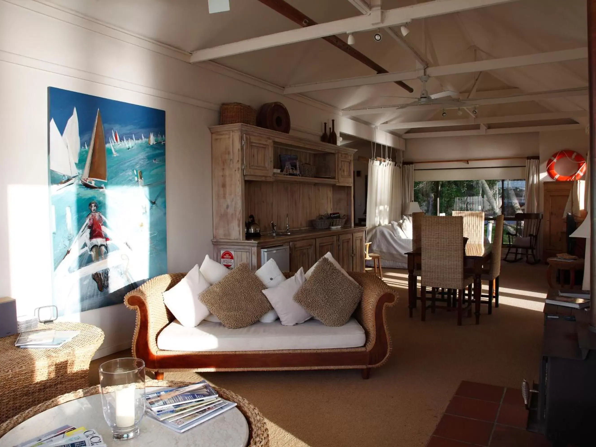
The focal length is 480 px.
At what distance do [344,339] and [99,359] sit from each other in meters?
2.06

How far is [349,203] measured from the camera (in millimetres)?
7432

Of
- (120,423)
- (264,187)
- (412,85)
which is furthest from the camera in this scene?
(412,85)

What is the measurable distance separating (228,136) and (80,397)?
3197mm

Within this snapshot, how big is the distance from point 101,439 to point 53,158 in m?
2.44

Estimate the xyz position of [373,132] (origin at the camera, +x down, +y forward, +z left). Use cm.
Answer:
(-176, 925, -146)

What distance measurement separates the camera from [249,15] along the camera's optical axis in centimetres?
470

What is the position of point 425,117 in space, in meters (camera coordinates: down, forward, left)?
(-2.27, 10.15, -2.71)

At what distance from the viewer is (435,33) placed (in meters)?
6.93

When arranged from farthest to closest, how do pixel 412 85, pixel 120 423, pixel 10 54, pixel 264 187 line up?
1. pixel 412 85
2. pixel 264 187
3. pixel 10 54
4. pixel 120 423

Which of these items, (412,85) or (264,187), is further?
(412,85)

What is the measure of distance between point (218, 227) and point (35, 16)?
245 centimetres

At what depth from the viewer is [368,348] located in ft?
11.5

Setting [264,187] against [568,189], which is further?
[568,189]

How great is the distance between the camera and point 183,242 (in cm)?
474

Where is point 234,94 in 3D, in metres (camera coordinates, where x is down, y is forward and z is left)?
(-1.44, 5.34, 0.70)

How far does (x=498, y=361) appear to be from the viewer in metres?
3.92

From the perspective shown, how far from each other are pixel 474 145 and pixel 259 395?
9131 mm

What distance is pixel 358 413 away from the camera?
302cm

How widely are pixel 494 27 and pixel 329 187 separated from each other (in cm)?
307

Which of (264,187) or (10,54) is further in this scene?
(264,187)

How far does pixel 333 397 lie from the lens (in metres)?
3.26

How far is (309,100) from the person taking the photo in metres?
6.71
